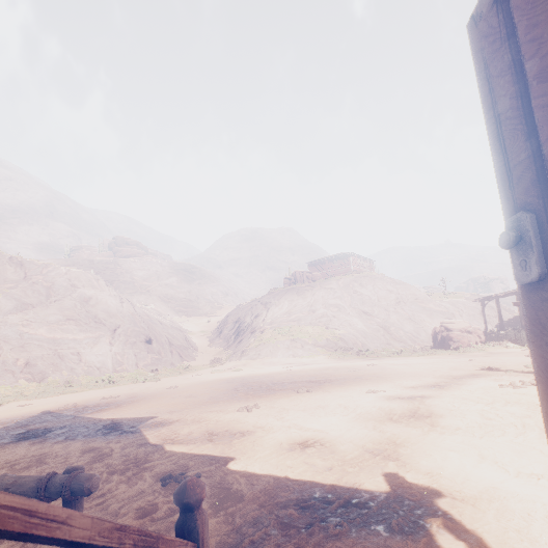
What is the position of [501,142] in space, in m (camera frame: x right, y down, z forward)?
(0.96, -0.55, 1.42)

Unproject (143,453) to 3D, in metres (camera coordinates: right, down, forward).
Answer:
(-2.29, 3.16, 5.71)

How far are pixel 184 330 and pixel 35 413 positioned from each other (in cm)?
3222

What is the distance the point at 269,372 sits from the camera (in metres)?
18.5

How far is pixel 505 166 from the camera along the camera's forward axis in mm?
1401

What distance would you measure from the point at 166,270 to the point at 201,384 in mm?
53226

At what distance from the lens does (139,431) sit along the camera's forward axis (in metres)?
7.41

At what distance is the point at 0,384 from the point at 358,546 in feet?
75.3

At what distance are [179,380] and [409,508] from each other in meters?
17.2

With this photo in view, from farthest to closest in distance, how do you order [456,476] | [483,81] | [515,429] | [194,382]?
[194,382] → [515,429] → [456,476] → [483,81]

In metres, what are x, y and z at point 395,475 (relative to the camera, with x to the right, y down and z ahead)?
(1.48, 2.45, 3.86)

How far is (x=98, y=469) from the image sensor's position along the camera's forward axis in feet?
16.6

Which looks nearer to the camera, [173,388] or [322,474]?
[322,474]

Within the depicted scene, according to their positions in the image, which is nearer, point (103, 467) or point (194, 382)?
point (103, 467)

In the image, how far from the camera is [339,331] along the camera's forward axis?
93.2ft

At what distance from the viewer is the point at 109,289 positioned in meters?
30.6

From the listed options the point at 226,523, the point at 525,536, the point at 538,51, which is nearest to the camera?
the point at 538,51

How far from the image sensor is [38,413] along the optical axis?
444 inches

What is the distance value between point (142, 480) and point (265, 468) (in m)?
1.71

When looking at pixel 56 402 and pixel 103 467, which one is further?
pixel 56 402

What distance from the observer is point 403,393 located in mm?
8428

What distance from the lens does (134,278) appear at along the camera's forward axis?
6082 cm

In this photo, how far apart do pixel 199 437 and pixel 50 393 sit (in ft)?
45.2
